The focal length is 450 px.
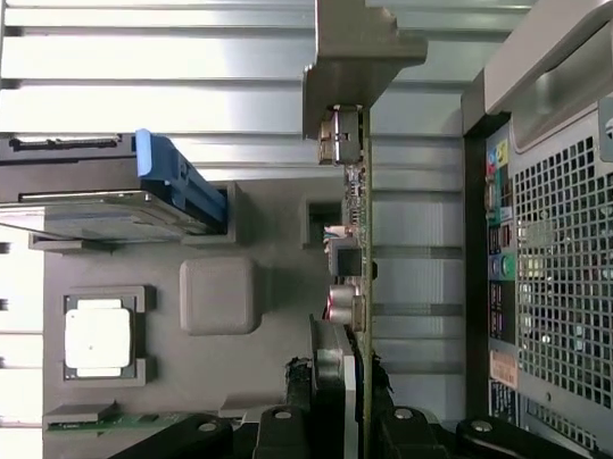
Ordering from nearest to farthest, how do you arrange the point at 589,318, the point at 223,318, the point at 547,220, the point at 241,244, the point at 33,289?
the point at 223,318 → the point at 589,318 → the point at 547,220 → the point at 241,244 → the point at 33,289

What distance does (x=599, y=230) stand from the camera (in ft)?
0.585

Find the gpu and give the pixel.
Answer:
(361, 228)

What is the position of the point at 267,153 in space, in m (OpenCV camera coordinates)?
(-0.027, -0.054, 0.322)

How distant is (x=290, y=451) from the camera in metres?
0.088

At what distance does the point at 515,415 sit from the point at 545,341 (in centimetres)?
8.9

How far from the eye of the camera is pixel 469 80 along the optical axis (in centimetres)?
32.3

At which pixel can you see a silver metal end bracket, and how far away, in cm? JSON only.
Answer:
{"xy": [356, 49], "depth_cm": 10.4}

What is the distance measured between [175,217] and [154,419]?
0.155 metres

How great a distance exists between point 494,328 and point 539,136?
0.396ft

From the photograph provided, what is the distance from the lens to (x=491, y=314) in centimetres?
28.3

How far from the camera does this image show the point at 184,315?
6.52 inches

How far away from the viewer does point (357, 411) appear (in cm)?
12.0

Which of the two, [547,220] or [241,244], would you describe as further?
[241,244]

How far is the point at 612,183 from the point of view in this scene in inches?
6.87

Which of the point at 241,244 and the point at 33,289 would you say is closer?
the point at 241,244

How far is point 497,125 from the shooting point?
0.910 ft

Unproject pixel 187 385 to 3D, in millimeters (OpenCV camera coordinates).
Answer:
(-80, 105, 297)
